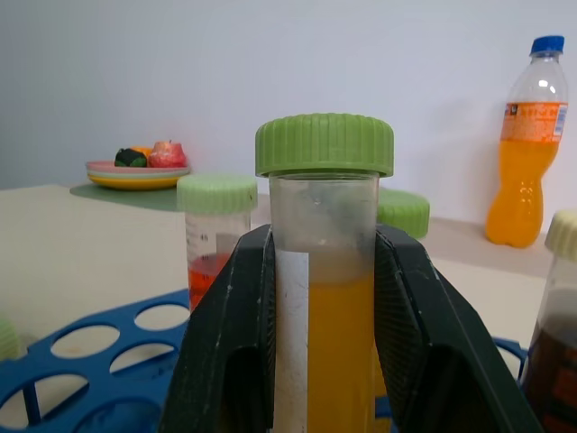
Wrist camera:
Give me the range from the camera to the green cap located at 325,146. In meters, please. 0.074 meters
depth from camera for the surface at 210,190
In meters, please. 0.141 meters
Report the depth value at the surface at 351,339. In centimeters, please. 8.1 centimeters
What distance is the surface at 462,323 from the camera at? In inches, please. 2.4 inches
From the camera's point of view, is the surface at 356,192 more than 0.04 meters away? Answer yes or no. yes
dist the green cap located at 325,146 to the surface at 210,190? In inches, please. 3.0 inches
